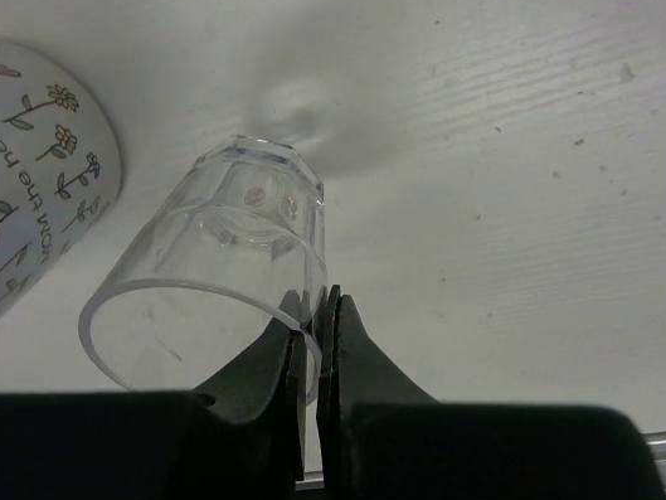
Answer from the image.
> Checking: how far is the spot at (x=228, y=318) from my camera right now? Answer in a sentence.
The camera sees the spot at (x=228, y=318) at a depth of 15.8 cm.
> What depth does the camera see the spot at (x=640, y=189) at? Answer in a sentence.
The distance from the camera to the spot at (x=640, y=189) is 20.2 cm.
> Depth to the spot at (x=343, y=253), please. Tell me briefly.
The spot at (x=343, y=253) sits 23.3 cm from the camera.
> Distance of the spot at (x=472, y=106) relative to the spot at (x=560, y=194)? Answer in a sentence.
The actual distance between the spot at (x=560, y=194) and the spot at (x=472, y=106) is close to 5.6 cm.
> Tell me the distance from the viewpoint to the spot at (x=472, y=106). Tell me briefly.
The spot at (x=472, y=106) is at a depth of 19.1 cm.
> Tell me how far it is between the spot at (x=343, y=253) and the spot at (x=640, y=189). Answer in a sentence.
The direct distance between the spot at (x=343, y=253) and the spot at (x=640, y=189) works out to 13.1 cm.
